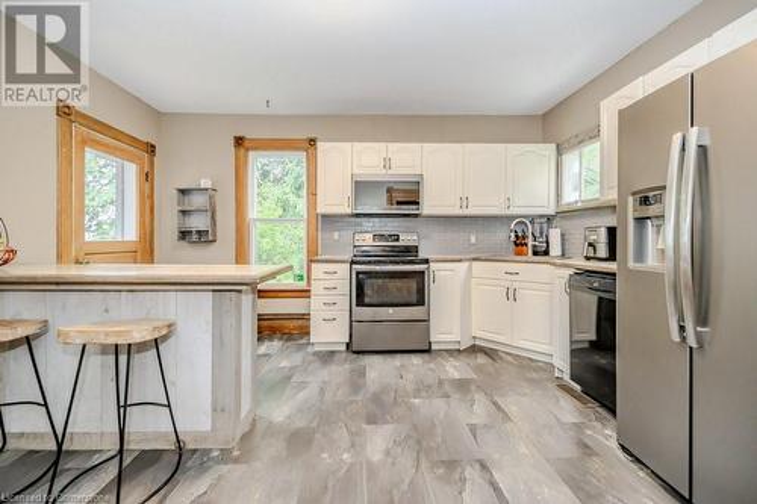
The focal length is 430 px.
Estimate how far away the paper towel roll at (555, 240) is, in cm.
450.8
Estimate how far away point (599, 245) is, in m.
3.273
